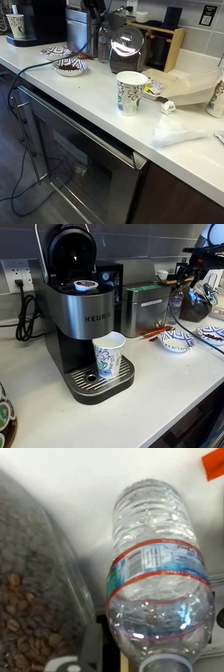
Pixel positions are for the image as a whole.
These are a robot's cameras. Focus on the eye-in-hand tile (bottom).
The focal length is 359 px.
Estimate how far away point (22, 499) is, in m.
0.29
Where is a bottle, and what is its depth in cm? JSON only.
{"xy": [159, 570], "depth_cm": 21.7}
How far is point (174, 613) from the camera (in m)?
0.20
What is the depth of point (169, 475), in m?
0.31
